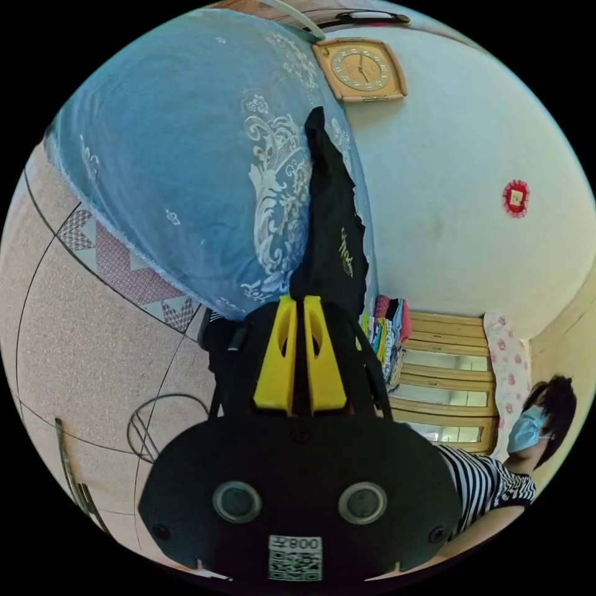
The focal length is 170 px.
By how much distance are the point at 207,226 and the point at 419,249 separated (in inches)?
59.62

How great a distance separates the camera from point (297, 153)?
0.267 metres

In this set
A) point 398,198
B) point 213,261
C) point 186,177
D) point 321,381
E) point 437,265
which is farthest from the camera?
point 437,265

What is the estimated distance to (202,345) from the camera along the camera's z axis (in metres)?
0.675

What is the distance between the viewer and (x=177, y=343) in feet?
2.024

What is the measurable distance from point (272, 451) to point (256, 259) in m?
0.218

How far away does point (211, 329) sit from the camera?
0.605 meters

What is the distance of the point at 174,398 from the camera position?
59.3 centimetres

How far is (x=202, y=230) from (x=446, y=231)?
4.840ft

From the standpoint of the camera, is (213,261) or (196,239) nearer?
(196,239)

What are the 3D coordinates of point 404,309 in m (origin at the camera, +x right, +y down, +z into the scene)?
(0.995, 0.062, 1.494)

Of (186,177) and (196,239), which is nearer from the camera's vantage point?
(186,177)

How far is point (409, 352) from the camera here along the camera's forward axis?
5.455 ft

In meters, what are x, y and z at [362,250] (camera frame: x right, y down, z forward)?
(0.310, -0.266, 0.823)

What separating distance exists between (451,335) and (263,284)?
7.055 ft

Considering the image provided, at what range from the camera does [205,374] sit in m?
0.748

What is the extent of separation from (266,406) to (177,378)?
32.66 inches

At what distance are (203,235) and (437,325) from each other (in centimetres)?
224.4

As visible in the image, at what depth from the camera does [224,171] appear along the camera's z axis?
150 mm

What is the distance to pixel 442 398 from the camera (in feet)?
4.069

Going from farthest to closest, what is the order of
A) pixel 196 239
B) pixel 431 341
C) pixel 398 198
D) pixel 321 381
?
pixel 431 341
pixel 398 198
pixel 196 239
pixel 321 381

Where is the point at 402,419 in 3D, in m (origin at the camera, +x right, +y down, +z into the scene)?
(1.022, 1.173, 1.322)

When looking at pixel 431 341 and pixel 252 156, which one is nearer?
pixel 252 156
